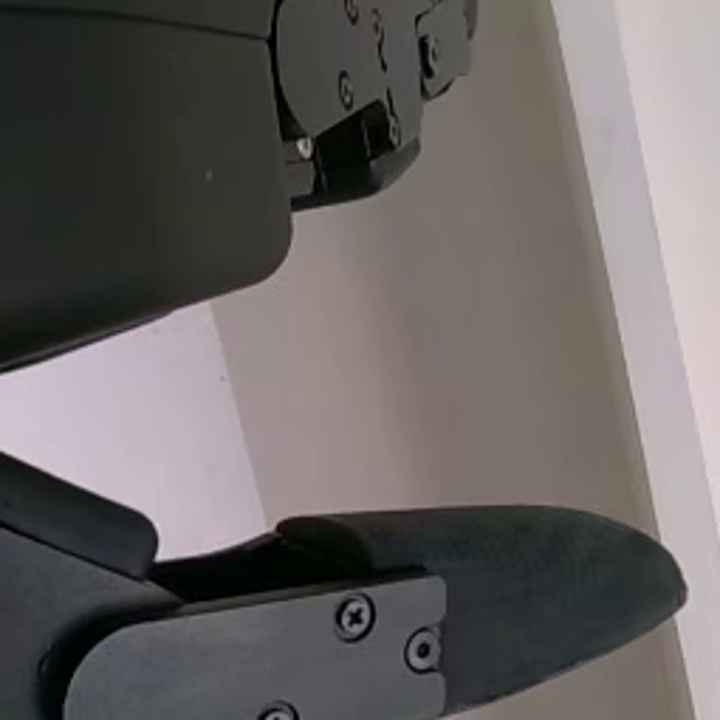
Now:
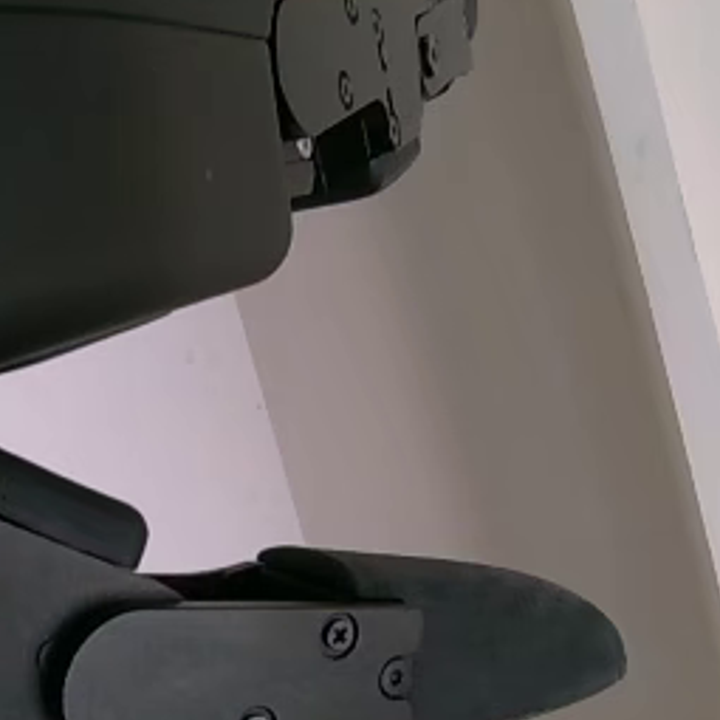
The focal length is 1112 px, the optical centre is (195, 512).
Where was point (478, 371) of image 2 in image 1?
[440, 352]
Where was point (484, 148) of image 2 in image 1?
[453, 129]
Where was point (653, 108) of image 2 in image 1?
[622, 97]
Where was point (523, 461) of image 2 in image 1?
[481, 442]
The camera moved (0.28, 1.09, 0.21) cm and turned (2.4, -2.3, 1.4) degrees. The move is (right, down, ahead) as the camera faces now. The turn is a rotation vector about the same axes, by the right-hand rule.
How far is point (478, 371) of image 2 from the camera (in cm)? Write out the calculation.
Match in image 1: (440, 352)
Lens distortion: small
Without the rotation = (440, 352) rotated by (-2.4, 2.3, -1.4) degrees = (482, 391)
Shift in y = 391 − 371 = 20 px
Pixels from centre = 391 − 512 = -121 px
Depth = (focal length × move down − pixels from centre × move ahead) / shift = (1112 × 1.09 − (-121) × 0.21) / 20 = (1212.08 − (-25.41)) / 20 = 1237.49 / 20 = 61.9 cm
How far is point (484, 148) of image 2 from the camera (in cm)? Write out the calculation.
Match in image 1: (453, 129)
Lens distortion: small
Without the rotation = (453, 129) rotated by (-2.4, 2.3, -1.4) degrees = (488, 170)
Shift in y = 170 − 148 = 22 px
Pixels from centre = 170 − 512 = -342 px
Depth = (focal length × move down − pixels from centre × move ahead) / shift = (1112 × 1.09 − (-342) × 0.21) / 22 = (1212.08 − (-71.82)) / 22 = 1283.9 / 22 = 58.4 cm
